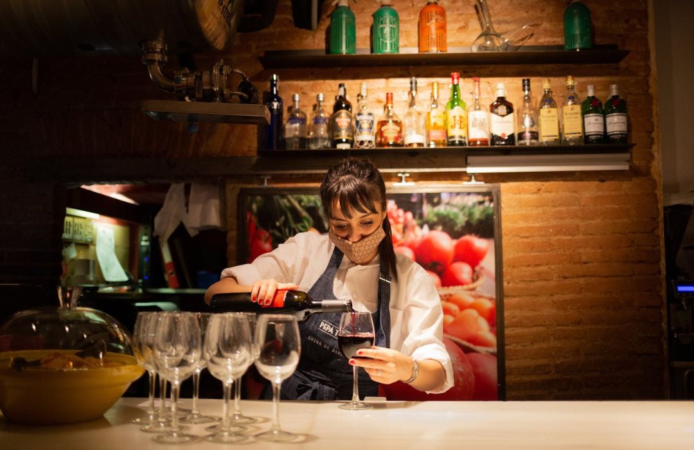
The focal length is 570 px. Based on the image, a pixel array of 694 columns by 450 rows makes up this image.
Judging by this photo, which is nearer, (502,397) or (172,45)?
(172,45)

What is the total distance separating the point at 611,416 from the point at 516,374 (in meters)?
1.72

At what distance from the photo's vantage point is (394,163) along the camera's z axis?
3.00 m

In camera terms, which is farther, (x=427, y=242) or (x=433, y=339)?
(x=427, y=242)

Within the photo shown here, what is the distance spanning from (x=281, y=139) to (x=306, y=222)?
467 millimetres

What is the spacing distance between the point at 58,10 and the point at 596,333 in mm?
2869

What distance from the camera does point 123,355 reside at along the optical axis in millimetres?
1301

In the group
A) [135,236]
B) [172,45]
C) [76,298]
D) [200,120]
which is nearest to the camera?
[76,298]

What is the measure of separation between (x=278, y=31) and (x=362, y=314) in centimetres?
228

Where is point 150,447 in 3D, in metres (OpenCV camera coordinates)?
(-0.35, 0.39, 1.00)

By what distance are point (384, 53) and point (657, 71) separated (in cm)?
167

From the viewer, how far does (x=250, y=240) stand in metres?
3.06

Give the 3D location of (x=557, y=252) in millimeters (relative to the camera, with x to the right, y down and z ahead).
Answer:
(1111, 148, 2988)

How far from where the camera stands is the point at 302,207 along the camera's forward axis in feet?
10.0

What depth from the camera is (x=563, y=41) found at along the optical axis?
3088 millimetres

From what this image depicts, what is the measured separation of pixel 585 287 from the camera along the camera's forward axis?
297 centimetres

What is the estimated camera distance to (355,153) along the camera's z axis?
118 inches

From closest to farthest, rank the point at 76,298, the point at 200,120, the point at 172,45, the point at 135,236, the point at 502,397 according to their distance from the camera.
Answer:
the point at 76,298
the point at 200,120
the point at 172,45
the point at 502,397
the point at 135,236

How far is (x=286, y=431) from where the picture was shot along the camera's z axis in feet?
3.66

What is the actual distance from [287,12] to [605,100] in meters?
1.81

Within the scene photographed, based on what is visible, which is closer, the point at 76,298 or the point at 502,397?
the point at 76,298

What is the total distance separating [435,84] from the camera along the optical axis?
9.54 feet

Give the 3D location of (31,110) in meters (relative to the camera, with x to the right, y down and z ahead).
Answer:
(-1.83, -0.66, 3.28)
